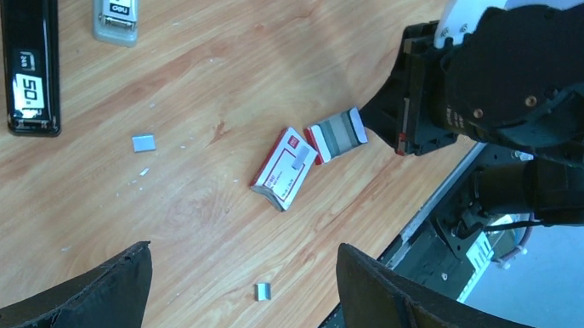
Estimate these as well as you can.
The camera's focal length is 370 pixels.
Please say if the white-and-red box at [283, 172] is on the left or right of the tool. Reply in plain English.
Relative to the end effector, the white-and-red box at [283, 172] falls on the right.
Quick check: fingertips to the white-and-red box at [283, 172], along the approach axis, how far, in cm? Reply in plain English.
The remaining forward travel before the fingers are even with the white-and-red box at [283, 172] is 15.2 centimeters.
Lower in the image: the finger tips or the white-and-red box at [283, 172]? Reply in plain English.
In the image, the finger tips appear lower than the white-and-red box at [283, 172].
